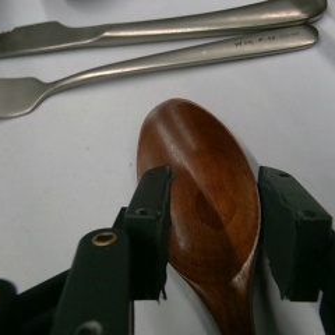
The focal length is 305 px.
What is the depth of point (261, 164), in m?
0.119
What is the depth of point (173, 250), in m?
0.084
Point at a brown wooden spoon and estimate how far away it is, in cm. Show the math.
Pixel: (203, 161)
Edges: (167, 101), (249, 313)
Size in the image = sqrt((249 - 167)^2 + (313 - 101)^2) = 227 px
True size ≈ 7.1 cm
Depth = focal length * true size / size in the image = 305 * 7.1 / 227 = 9.5 cm
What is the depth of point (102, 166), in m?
0.129
